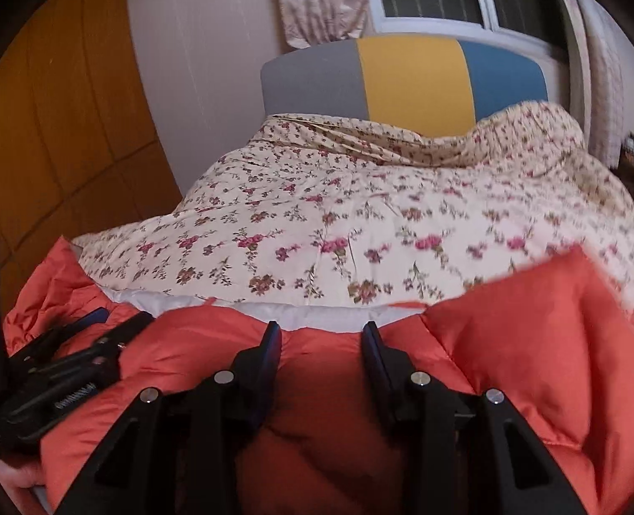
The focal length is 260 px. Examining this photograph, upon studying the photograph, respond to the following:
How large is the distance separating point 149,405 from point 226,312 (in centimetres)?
8.4

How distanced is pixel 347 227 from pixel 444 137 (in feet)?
2.00

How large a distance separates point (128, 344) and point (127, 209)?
4.863ft

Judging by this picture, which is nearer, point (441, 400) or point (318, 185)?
point (441, 400)

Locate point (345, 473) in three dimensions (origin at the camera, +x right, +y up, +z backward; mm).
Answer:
(9, -72, -62)

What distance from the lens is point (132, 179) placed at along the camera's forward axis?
1.18 metres

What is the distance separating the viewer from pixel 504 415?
49mm

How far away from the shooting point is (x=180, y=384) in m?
0.10

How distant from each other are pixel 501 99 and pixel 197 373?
106.0 cm

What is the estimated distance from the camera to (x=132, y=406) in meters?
0.05

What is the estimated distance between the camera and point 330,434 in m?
0.07

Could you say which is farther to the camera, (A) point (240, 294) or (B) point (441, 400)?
(A) point (240, 294)

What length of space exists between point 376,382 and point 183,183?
1839mm

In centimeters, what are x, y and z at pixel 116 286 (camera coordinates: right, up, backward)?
(-28.5, -3.8, -28.1)

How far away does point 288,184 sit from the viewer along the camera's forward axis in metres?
0.56

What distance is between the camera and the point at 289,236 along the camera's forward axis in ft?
0.94

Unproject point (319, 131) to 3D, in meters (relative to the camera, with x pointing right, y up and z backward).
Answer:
(0.007, 0.430, -0.797)

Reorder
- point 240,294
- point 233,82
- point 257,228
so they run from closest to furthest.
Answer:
point 240,294
point 257,228
point 233,82

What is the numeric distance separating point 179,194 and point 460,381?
6.218 feet

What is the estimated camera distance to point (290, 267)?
0.822ft

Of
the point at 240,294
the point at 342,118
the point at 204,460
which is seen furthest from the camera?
the point at 342,118

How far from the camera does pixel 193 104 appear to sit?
1.16 metres

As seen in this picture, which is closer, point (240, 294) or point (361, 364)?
point (361, 364)
